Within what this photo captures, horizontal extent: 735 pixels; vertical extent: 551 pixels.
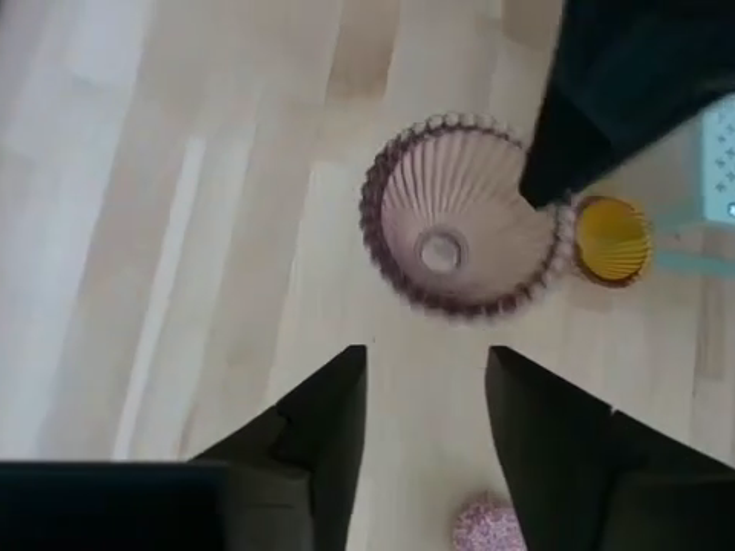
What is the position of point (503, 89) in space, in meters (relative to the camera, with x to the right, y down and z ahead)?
(0.121, -0.166, 0.441)

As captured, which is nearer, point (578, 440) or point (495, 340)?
point (578, 440)

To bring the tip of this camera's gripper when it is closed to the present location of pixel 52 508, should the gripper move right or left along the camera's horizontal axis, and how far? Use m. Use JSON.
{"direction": "left", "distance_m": 0.036}

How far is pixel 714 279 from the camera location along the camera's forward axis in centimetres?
46.3

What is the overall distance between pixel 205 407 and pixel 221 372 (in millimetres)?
27

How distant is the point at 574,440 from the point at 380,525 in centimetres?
34.6

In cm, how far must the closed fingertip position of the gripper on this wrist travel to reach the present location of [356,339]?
27.7

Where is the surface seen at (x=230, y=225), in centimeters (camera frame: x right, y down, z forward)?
(-10.3, -3.7, 37.5)

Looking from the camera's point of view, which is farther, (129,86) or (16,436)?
(129,86)

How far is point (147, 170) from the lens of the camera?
1.208 feet

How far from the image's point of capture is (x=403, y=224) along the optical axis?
0.159 meters

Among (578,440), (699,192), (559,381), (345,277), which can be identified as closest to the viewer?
(578,440)

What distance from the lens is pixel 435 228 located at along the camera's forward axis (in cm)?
16.6

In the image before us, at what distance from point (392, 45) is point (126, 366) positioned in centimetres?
33.1

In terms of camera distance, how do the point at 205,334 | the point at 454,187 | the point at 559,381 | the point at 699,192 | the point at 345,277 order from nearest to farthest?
the point at 559,381
the point at 454,187
the point at 699,192
the point at 205,334
the point at 345,277

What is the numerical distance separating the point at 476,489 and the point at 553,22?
0.424 m

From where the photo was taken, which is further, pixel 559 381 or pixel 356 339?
pixel 356 339

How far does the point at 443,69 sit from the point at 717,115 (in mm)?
213

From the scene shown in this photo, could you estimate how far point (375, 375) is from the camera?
38.3 cm

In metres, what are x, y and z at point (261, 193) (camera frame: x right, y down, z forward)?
(-0.081, -0.063, 0.383)

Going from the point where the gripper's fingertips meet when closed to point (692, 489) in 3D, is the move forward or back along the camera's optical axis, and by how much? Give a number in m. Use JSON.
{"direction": "back", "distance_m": 0.064}

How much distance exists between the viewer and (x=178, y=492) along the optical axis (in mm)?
35

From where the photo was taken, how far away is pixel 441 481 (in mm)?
383

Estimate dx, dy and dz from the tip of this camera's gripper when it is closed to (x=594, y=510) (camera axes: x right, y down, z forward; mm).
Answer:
(16, 10, -48)

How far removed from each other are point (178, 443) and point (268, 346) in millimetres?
90

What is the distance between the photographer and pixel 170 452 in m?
0.346

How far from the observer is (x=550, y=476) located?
7.4 cm
